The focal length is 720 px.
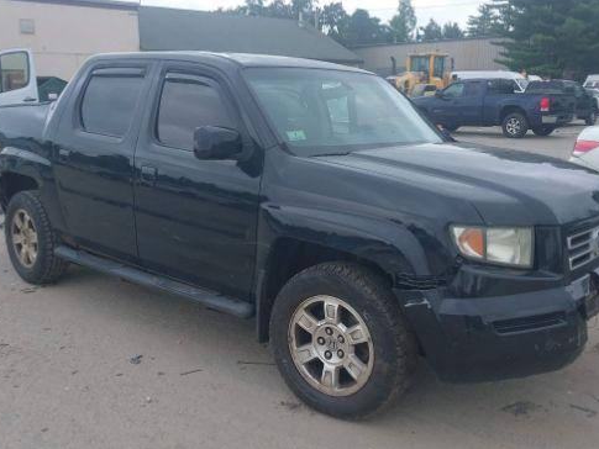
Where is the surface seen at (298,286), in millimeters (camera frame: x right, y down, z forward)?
(-6, 329, 3797)

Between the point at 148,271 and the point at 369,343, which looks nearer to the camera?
the point at 369,343

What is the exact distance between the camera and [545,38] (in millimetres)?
47644

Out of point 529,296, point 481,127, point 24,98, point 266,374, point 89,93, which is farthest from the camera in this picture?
point 481,127

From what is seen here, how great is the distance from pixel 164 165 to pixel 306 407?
1721 mm

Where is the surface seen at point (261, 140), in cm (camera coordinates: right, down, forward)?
(-22, -48, 404)

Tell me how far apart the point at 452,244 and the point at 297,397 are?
1.33 metres

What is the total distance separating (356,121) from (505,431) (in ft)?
6.87

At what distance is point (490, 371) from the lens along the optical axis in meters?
3.38

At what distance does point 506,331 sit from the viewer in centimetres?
328

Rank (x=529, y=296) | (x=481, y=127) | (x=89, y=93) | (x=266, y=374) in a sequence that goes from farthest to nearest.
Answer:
(x=481, y=127) → (x=89, y=93) → (x=266, y=374) → (x=529, y=296)

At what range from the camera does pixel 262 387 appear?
4.16 meters

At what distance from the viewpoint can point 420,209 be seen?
3388 millimetres

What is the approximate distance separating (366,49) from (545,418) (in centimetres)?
5959

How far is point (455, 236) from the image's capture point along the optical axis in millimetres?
3324

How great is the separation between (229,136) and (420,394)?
5.94ft

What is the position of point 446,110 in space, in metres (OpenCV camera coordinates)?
(4.61, -3.58, 22.38)

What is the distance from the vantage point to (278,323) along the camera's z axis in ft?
12.8

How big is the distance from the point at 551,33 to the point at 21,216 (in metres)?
48.8

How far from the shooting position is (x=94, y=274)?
20.7 ft

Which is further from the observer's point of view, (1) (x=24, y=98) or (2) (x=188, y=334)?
(1) (x=24, y=98)

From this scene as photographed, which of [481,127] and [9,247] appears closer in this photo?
[9,247]

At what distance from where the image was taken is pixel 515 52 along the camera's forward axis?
49994mm
